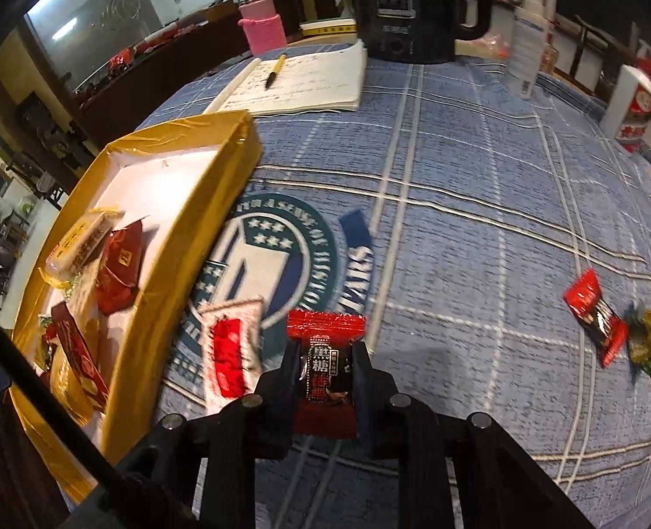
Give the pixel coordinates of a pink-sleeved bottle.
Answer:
[263, 29]

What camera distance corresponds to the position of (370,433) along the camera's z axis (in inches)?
2.57

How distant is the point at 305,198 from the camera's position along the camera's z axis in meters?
0.178

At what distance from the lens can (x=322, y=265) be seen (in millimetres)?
153

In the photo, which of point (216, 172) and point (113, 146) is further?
point (113, 146)

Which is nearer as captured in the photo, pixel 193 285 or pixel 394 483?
pixel 394 483

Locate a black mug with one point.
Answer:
(409, 20)

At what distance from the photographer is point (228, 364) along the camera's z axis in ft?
0.397

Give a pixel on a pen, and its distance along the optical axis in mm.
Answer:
[275,71], 291 mm

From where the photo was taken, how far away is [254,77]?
0.977 ft

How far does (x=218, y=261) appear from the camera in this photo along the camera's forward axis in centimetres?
16.5

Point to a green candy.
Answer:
[644, 335]

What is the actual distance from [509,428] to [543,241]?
12.3cm

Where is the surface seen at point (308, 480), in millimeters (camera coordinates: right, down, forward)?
(-8, 105, 99)

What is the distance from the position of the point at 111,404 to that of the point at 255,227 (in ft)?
0.457

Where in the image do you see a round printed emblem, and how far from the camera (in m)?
(280, 259), 0.159 m

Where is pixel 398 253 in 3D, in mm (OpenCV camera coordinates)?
(42, -7, 150)

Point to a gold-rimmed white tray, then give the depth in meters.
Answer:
[189, 247], 0.144 meters

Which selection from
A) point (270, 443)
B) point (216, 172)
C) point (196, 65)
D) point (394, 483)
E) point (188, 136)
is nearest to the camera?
point (270, 443)

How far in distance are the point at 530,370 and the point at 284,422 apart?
0.130m

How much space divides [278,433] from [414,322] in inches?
3.57

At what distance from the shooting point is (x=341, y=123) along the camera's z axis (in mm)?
216

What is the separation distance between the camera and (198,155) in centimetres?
22.2
